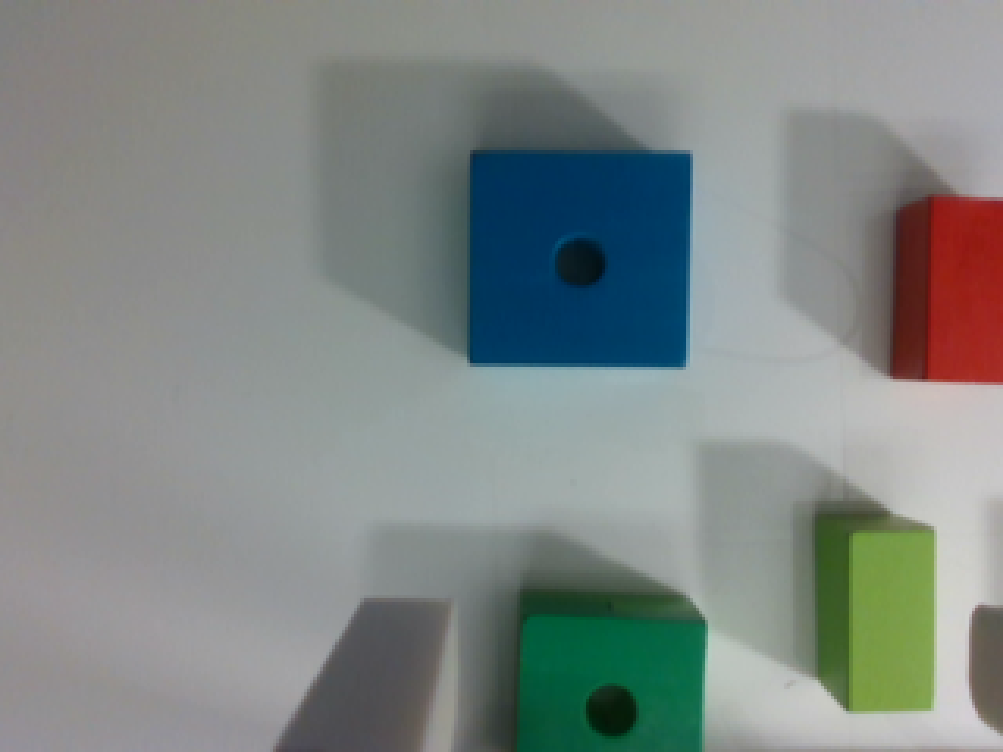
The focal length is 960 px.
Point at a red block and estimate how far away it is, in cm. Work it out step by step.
Pixel: (948, 264)
Opposite edges: (948, 198), (948, 380)
Span in the image = 380 - 198 = 182 px
True span ≈ 5.7 cm
Distance from the camera = focal length * true span / span in the image = 960 * 5.7 / 182 = 30.1 cm
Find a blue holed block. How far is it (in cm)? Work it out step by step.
Pixel: (581, 233)
Opposite edges: (471, 258), (687, 258)
Span in the image = 687 - 471 = 216 px
True span ≈ 6.9 cm
Distance from the camera = focal length * true span / span in the image = 960 * 6.9 / 216 = 30.7 cm
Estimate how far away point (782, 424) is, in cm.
33.7
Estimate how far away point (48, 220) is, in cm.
33.6
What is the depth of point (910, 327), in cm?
32.0
